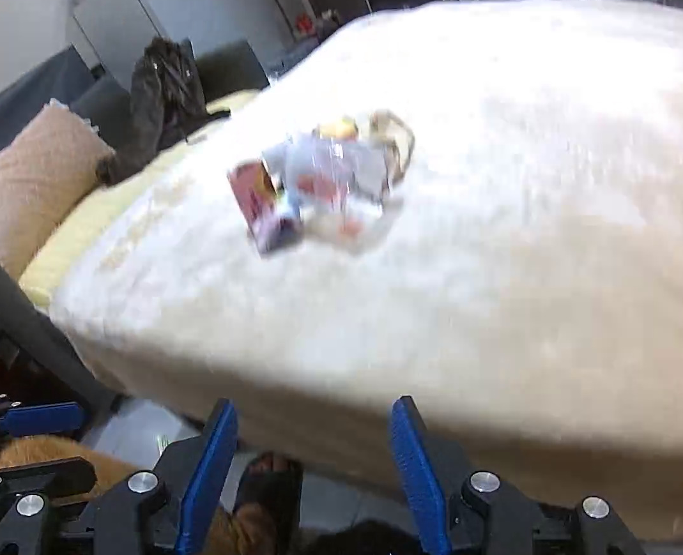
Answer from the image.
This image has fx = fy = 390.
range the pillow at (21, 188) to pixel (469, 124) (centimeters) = 124.6
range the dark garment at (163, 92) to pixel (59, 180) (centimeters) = 50.1
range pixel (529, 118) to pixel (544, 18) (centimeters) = 60.6
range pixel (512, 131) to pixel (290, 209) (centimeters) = 24.1
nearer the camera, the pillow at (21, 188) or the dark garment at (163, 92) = pillow
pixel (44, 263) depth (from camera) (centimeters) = 86.1
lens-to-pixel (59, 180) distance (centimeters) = 101.7
